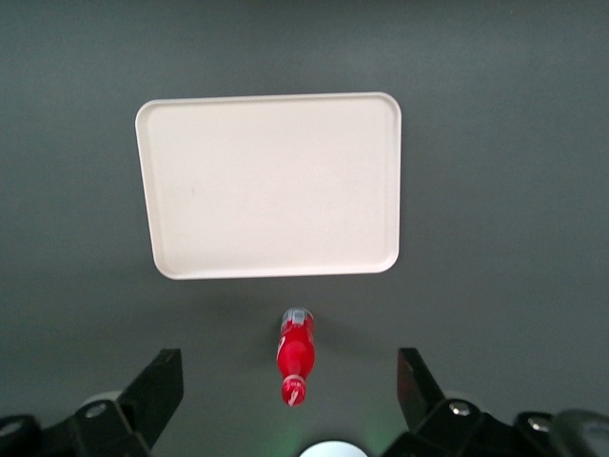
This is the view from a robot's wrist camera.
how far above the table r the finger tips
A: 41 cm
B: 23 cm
A: 41 cm

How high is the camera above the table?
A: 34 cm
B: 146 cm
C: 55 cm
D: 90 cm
C: 55 cm

